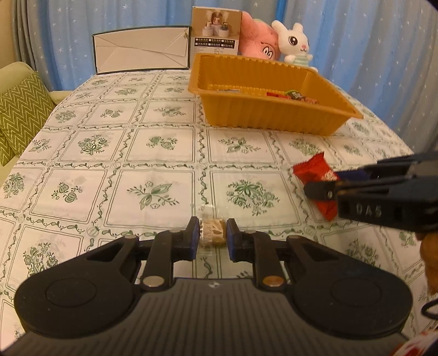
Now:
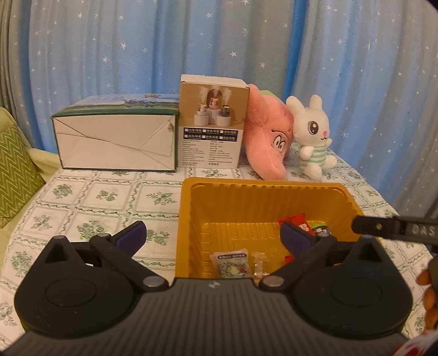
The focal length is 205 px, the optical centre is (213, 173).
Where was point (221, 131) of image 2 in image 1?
[222, 41]
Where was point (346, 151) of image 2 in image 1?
[336, 81]
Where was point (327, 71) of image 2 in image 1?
[311, 11]
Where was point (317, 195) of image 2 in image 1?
[292, 72]
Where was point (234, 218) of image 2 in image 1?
[231, 82]
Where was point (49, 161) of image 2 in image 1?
hidden
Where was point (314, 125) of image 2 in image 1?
[293, 39]
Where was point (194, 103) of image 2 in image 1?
[202, 21]
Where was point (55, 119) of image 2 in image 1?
[95, 36]
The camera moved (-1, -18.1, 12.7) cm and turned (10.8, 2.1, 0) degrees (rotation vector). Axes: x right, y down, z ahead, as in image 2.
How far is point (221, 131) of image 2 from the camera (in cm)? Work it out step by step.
Same point in image 1: (222, 41)
Lens distortion: too large to triangulate
Depth ≈ 40.8 cm
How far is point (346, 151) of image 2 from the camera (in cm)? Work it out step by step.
Same point in image 1: (336, 81)
Lens distortion: too large to triangulate
Depth ≈ 71.2 cm
